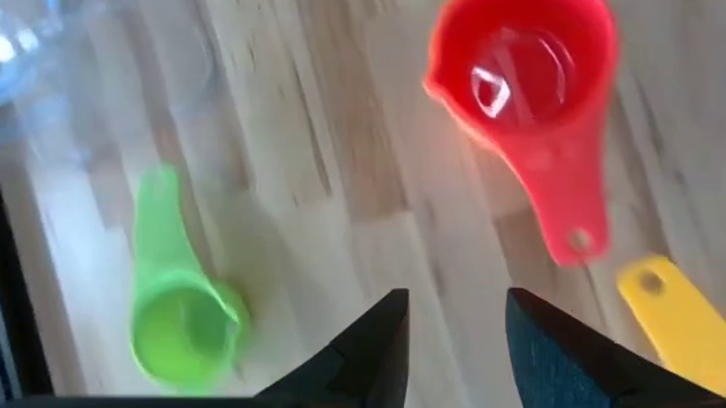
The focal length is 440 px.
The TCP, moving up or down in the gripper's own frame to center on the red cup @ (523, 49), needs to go 70 millimetres up.
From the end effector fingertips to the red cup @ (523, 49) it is 185 millimetres.
